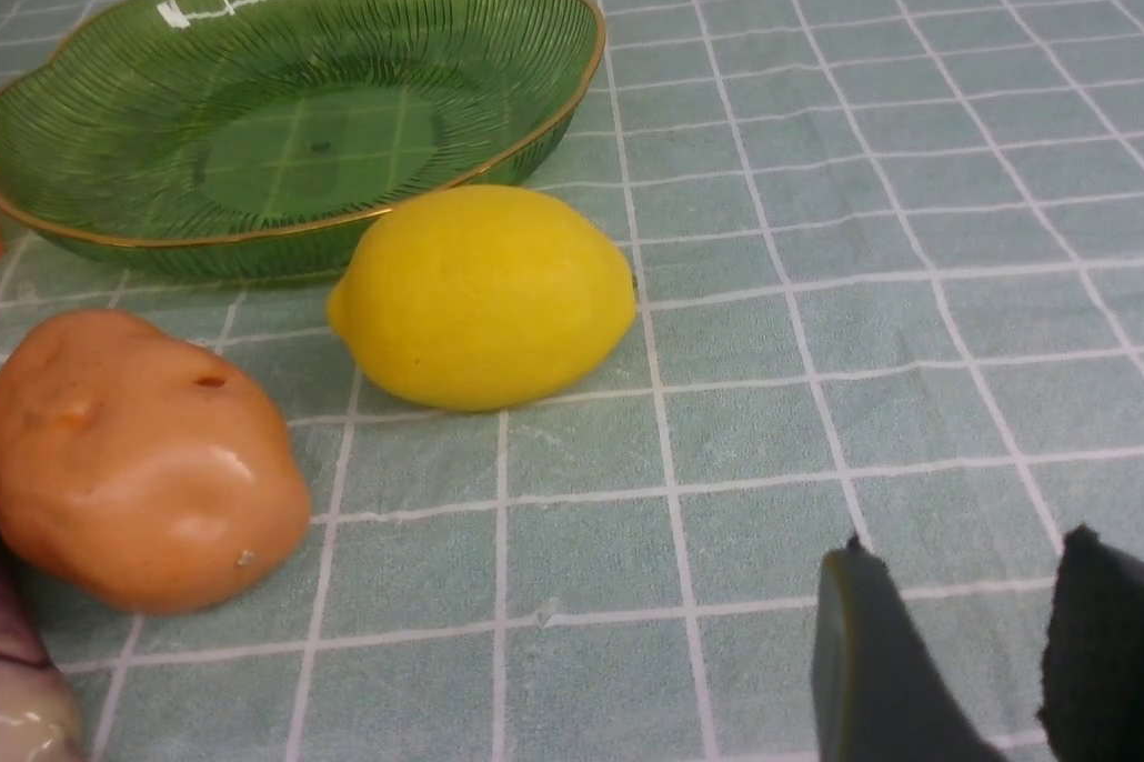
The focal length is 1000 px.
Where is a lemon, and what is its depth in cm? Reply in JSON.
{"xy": [485, 294], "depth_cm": 27.4}
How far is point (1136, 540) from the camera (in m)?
0.257
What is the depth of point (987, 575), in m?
0.253
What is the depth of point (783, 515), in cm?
27.2
